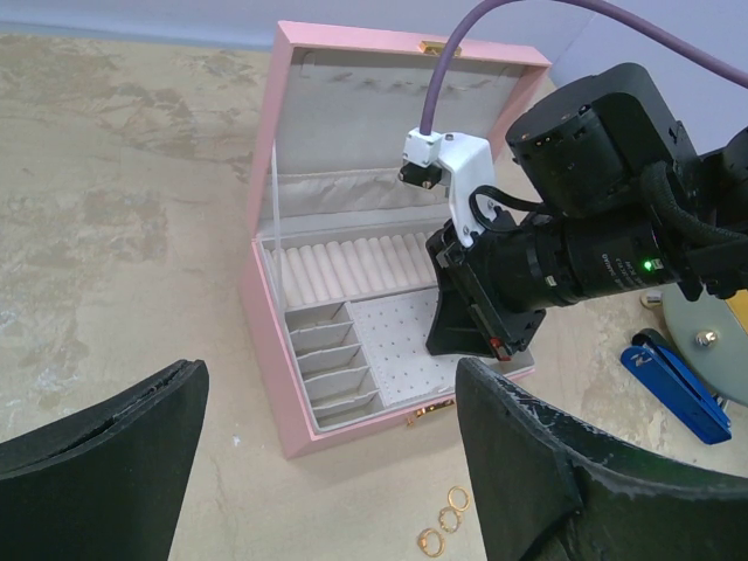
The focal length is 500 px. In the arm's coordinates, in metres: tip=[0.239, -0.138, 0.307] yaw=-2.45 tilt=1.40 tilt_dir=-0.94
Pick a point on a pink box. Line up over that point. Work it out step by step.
Pink box: at (339, 292)
Spot straight below the gripper: (211, 509)
Gap right in the image ≈ 0.075 m
Gap up in the image ≈ 0.167 m
Image right, in the arm's axes = (cos(yaw), sin(yaw)) = (cos(-2.45), sin(-2.45)) = (-0.770, -0.638)
Image up, in the arm's axes = (-sin(yaw), cos(yaw)) = (0.638, -0.770)
Move = gap right * image right + gap up * image up = 0.075 * (-0.770, -0.638) + 0.167 * (0.638, -0.770) = (0.049, -0.176) m
New position = tip + move = (0.239, -0.138) + (0.049, -0.176) = (0.288, -0.314) m
Distance to move = sqrt(0.049^2 + (-0.176)^2) = 0.183 m
Lined up before the move (within 0.02 m)? 0.183 >= 0.02, so no
